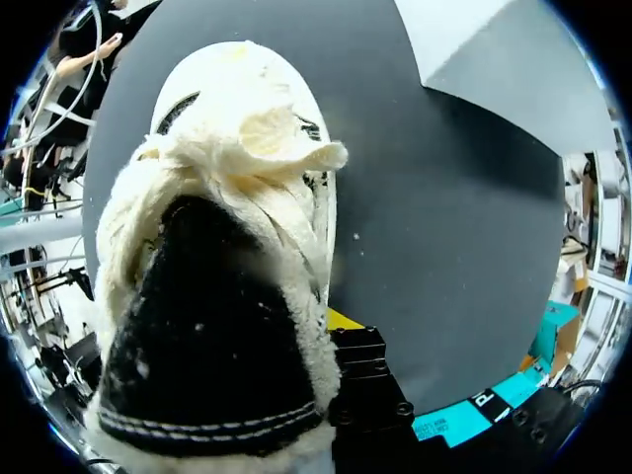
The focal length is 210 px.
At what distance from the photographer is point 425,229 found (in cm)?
13.9

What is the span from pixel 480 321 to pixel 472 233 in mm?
99

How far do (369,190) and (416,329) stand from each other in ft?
0.40

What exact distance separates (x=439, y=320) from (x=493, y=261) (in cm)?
7.8

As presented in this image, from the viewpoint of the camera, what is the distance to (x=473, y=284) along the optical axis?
14.7 centimetres

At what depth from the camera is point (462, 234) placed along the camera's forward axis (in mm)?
140

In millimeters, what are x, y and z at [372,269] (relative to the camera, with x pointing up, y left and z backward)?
(-24, -39, -142)

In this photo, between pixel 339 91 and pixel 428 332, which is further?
pixel 428 332

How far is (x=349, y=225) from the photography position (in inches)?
5.41

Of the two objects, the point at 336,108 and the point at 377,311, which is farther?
the point at 377,311

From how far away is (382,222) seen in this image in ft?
0.45

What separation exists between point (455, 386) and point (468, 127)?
29.1 cm

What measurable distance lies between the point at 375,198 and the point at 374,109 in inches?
2.63

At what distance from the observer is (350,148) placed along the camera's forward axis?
0.427ft

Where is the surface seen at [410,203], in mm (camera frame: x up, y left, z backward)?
(22, -65, -136)

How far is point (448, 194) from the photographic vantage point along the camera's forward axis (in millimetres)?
136

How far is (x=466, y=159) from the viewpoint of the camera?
0.434 ft

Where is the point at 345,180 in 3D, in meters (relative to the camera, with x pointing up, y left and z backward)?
(0.036, -0.018, -0.133)

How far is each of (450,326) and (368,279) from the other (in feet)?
0.34

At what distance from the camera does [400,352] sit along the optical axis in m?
0.15

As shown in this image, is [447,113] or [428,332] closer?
[447,113]
